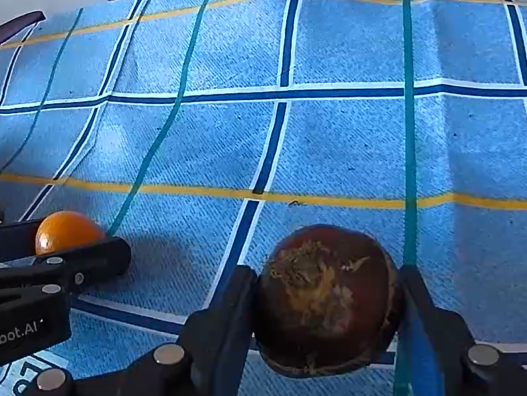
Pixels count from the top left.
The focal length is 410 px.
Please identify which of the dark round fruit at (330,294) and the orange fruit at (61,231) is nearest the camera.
dark round fruit
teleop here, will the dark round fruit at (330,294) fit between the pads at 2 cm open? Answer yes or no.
No
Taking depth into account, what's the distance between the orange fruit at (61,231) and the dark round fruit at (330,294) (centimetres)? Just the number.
13.6
